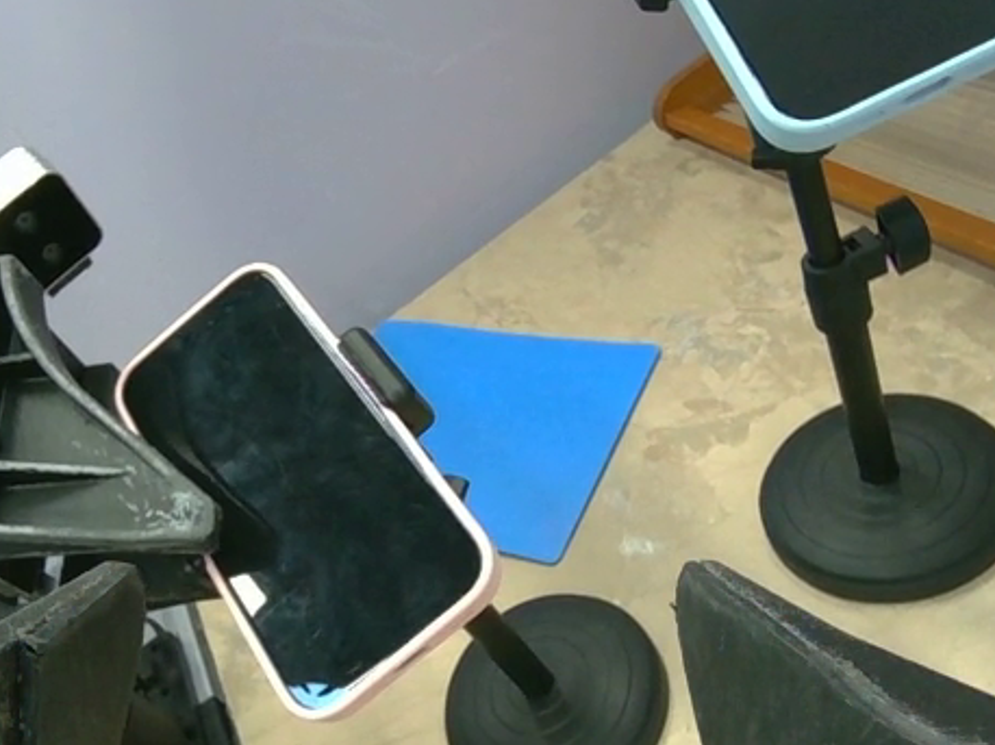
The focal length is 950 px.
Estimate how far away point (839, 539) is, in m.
0.427
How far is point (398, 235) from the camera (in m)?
0.727
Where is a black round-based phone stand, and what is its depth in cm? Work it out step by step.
Position in the image: (559, 693)
Endpoints: (446, 705), (668, 705)
Span in the image = 668 − 446 = 222 px
True span ≈ 11.0 cm
Depth = focal length × true span / span in the image = 950 × 11.0 / 222 = 47.1 cm
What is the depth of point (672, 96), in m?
0.676
